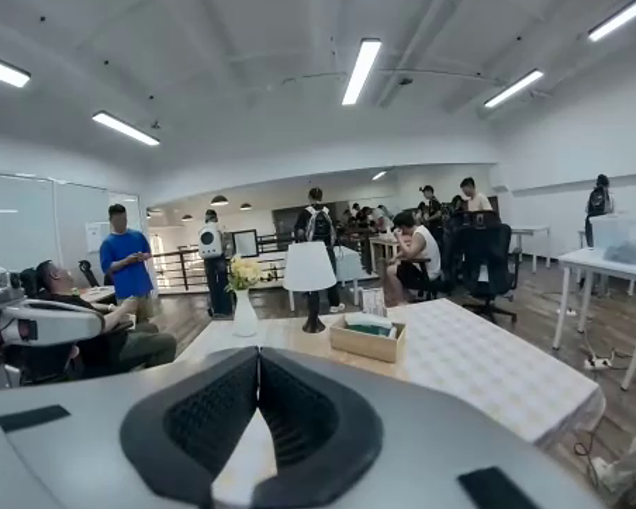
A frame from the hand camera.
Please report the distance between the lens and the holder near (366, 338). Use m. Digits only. 0.66
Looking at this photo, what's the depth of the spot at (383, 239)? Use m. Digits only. 4.09
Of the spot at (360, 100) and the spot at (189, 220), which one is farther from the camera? spot at (189, 220)
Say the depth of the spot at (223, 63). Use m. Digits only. 2.25
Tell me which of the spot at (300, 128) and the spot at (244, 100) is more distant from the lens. spot at (300, 128)
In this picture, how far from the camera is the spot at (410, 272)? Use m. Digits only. 2.40
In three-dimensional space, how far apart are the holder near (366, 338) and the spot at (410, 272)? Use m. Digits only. 1.95
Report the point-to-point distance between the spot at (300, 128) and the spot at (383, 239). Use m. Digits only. 2.63
